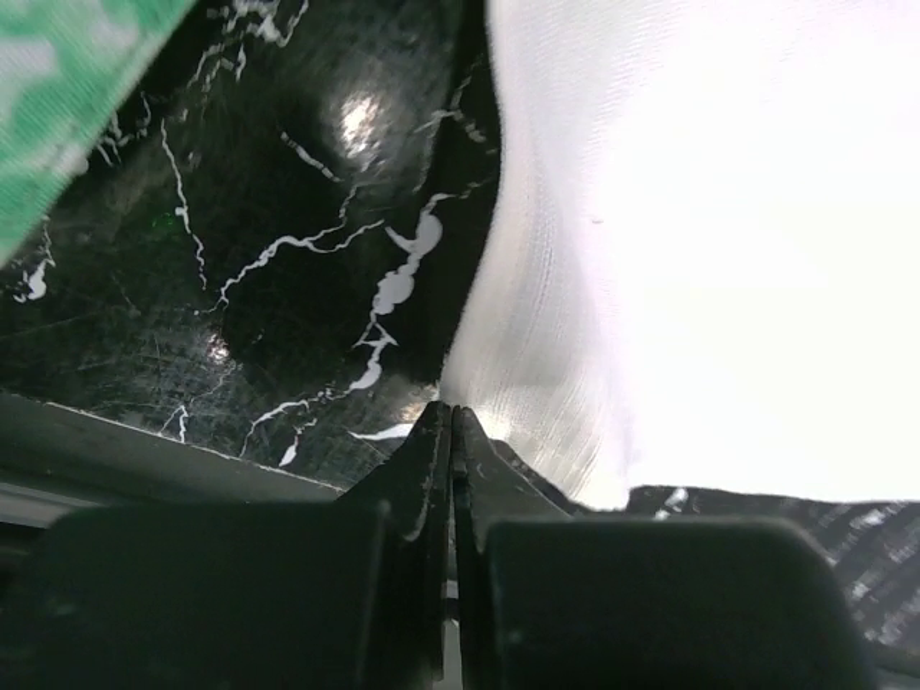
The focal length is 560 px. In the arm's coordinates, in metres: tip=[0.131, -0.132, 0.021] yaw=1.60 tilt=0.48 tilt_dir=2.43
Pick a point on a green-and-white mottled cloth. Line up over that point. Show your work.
Green-and-white mottled cloth: pixel (75, 56)
Going straight down, the gripper lands at: (435, 387)
Error right in the image: about -0.061 m
Error up in the image: about 0.087 m
Image right, in the arm's axes = (cos(yaw), sin(yaw)) = (cos(1.60), sin(1.60)) = (-0.029, 1.000)
Image up, in the arm's axes = (-sin(yaw), cos(yaw)) = (-1.000, -0.029)
Move = error right * image right + error up * image up = -0.061 * (-0.029, 1.000) + 0.087 * (-1.000, -0.029) = (-0.085, -0.064) m
Goal = tip + move = (0.131, -0.132) + (-0.085, -0.064) = (0.046, -0.196) m
Distance to move = sqrt((-0.085)^2 + (-0.064)^2) = 0.106 m
Lined up before moving (within 0.02 m)? 0.106 >= 0.02, so no
